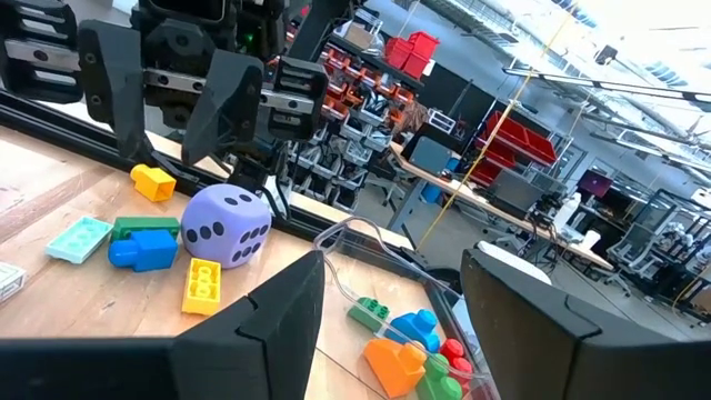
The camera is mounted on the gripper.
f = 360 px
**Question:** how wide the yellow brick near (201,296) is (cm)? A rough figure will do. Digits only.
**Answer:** 3

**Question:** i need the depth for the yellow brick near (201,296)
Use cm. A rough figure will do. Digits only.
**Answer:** 36

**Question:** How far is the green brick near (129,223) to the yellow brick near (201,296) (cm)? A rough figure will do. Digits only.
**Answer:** 12

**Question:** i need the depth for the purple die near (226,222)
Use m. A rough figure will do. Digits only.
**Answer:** 0.41

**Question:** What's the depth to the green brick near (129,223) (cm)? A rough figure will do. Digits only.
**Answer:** 38

